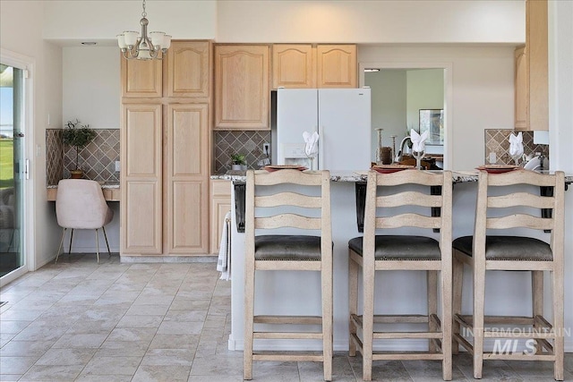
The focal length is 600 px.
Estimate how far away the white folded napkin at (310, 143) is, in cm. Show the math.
Edge pixels: (310, 132), (310, 156)
Physical size ≈ 14.3 cm
Size in the image = 156 - 132 = 24 px
Depth = focal length · physical size / size in the image = 600 · 14.3 / 24 = 357.5 cm
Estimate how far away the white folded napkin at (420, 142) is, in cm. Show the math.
Edge pixels: (413, 128), (413, 152)
Physical size ≈ 13.8 cm
Size in the image = 152 - 128 = 24 px
Depth = focal length · physical size / size in the image = 600 · 13.8 / 24 = 345.0 cm
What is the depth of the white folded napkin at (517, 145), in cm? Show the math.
Edge pixels: (515, 134), (515, 163)
Physical size ≈ 17.3 cm
Size in the image = 163 - 134 = 29 px
Depth = focal length · physical size / size in the image = 600 · 17.3 / 29 = 357.9 cm
